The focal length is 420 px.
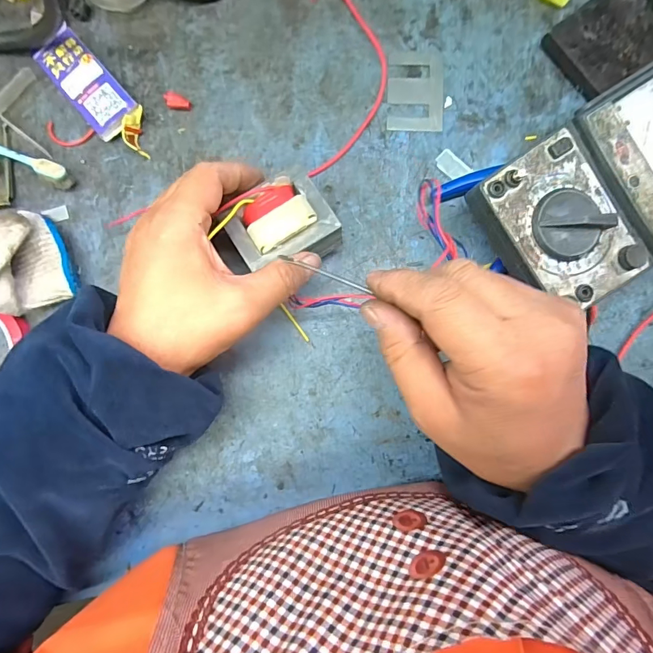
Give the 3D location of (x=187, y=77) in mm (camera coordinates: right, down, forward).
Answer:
(-111, -199, 336)

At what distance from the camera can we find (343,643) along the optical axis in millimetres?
167

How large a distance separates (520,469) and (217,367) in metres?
0.213

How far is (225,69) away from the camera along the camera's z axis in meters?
0.337

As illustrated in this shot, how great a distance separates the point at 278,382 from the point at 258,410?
0.083ft

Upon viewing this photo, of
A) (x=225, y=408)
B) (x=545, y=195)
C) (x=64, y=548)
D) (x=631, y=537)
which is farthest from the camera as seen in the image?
(x=225, y=408)

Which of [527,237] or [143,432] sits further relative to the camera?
[527,237]

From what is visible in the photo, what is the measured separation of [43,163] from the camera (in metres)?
0.311

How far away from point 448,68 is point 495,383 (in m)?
0.285

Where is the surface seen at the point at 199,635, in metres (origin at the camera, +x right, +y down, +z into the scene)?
(-0.056, 0.137, 0.186)

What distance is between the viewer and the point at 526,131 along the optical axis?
0.331m

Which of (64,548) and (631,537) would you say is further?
(64,548)

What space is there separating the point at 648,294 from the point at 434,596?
28.9 cm

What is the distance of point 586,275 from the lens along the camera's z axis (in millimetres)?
276

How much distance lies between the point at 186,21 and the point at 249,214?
0.195 metres

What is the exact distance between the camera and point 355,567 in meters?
0.199

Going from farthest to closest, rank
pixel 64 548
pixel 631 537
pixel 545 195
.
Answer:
pixel 545 195 → pixel 64 548 → pixel 631 537

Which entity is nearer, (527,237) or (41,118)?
(527,237)

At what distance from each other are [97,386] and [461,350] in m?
0.180

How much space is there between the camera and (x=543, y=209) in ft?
0.887

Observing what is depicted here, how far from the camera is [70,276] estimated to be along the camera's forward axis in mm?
312

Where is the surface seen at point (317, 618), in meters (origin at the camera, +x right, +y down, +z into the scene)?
(-0.004, 0.125, 0.179)

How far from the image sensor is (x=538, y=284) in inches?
10.82
